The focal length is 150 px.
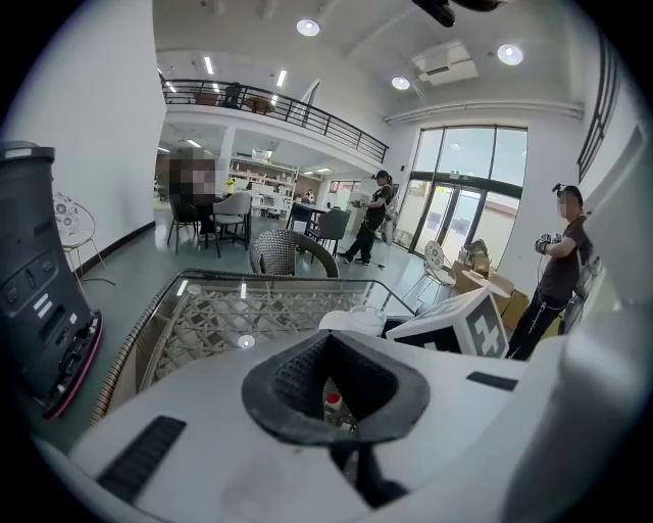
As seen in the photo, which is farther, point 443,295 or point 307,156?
point 307,156

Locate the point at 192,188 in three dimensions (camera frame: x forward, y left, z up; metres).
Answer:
(1.305, 1.499, 0.780)

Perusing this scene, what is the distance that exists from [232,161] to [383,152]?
5.014m

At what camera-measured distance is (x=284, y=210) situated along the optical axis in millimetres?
4404

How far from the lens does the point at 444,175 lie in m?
3.415

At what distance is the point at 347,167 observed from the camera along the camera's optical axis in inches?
213.25

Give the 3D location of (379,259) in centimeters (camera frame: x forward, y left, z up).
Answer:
(305.6, -106.5, -3.2)

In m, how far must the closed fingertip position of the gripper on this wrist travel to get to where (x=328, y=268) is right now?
0.838

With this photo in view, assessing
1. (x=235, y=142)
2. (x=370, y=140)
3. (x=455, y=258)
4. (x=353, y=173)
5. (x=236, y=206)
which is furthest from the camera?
(x=353, y=173)

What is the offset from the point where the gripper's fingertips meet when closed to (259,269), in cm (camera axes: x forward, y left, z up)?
(53.0, 30.1, 0.6)

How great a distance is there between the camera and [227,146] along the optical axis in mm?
2792

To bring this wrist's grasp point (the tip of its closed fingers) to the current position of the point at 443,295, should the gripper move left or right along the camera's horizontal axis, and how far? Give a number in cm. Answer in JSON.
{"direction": "right", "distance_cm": 184.4}

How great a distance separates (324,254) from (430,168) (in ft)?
16.559

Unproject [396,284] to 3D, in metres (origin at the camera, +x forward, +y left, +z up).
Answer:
(2.153, -1.029, -0.387)

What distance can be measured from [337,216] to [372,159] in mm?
4160

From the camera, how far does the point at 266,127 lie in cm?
292.4

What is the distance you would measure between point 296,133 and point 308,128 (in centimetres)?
63.5

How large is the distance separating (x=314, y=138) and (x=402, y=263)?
12.841 ft

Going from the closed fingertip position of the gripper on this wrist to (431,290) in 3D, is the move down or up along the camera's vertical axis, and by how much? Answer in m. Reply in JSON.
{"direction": "down", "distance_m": 0.461}

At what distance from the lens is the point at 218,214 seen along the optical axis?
1.409 metres

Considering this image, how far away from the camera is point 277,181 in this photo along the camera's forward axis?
3897 mm

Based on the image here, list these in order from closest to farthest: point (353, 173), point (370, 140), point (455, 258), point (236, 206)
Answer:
point (236, 206)
point (455, 258)
point (370, 140)
point (353, 173)

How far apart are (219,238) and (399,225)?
499.8 cm

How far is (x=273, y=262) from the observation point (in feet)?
2.498

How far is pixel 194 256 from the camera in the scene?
1.419m

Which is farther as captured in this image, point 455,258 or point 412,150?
point 412,150
